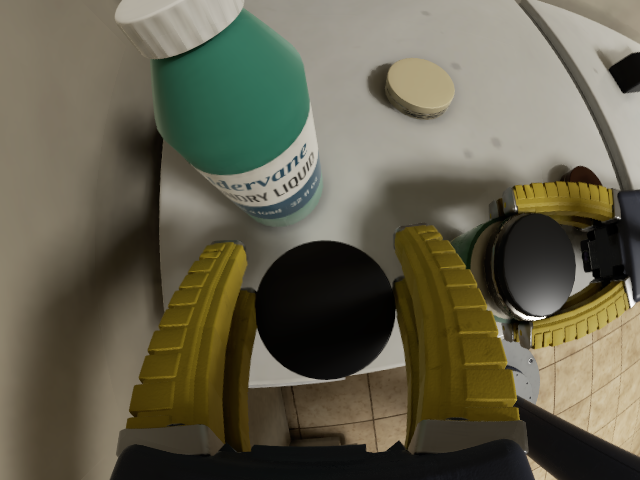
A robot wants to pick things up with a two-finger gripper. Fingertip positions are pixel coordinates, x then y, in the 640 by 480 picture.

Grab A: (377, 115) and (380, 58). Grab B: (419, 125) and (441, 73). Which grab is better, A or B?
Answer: B

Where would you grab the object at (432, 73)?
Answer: [[379, 78], [455, 107]]

